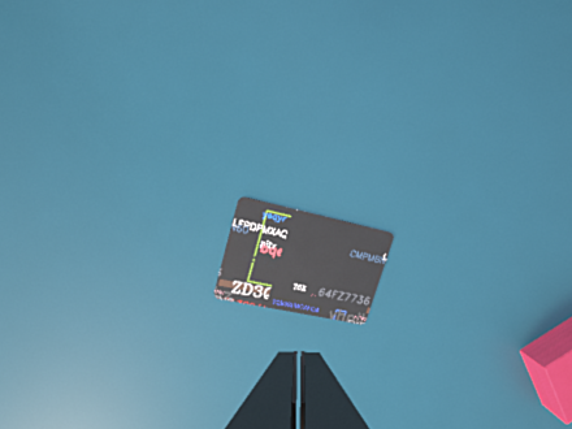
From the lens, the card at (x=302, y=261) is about 25 cm away.
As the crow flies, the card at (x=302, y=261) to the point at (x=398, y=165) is 7 cm.
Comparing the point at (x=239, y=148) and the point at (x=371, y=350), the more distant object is the point at (x=371, y=350).
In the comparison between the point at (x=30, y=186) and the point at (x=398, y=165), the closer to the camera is the point at (x=30, y=186).
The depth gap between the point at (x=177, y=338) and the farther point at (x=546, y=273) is 4 cm.
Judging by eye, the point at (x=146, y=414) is 25 cm from the camera.
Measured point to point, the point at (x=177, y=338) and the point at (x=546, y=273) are 22 cm apart.
